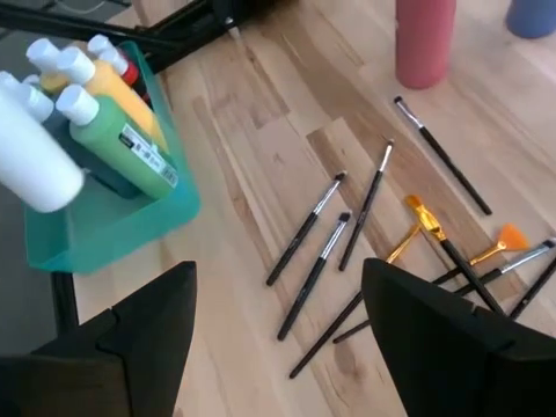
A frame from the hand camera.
Query: Is it more than 0.1 m in a straight line from the gripper's fingertips to the red bottle located at (424, 16)? Yes or no?
Result: Yes.
Query: Considering only up and down in the image, which one takes the gripper toward the blue bottle located at (535, 17)?
Result: Up.
Query: Going by the photo, to move the red bottle located at (424, 16) to where the blue bottle located at (535, 17) is, would you go right or left?
Result: Right.
